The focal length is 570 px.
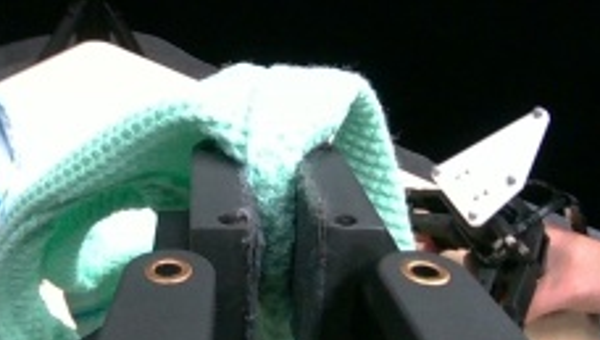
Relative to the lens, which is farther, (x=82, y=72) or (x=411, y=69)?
(x=411, y=69)

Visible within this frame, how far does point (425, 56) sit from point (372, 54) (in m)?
0.12

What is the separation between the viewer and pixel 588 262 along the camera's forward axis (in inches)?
17.22

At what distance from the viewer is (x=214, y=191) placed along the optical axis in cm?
8.5

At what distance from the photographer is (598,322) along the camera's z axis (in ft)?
1.69

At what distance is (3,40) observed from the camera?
1.56 m

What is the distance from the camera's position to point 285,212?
0.09 metres

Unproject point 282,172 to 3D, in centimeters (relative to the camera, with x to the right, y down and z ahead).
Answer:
(-0.3, 0.0, 9.4)

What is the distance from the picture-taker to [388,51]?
1381 millimetres

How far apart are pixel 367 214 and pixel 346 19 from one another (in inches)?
53.69

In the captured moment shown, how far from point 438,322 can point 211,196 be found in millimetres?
36

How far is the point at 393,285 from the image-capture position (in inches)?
2.79

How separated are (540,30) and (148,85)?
896mm

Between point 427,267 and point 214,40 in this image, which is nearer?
point 427,267

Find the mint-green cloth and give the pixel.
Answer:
[272,133]

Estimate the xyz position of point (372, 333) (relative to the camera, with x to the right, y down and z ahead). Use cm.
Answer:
(0.9, 2.1, 7.7)

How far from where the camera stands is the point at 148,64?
0.67m

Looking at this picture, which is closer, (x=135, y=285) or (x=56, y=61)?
(x=135, y=285)
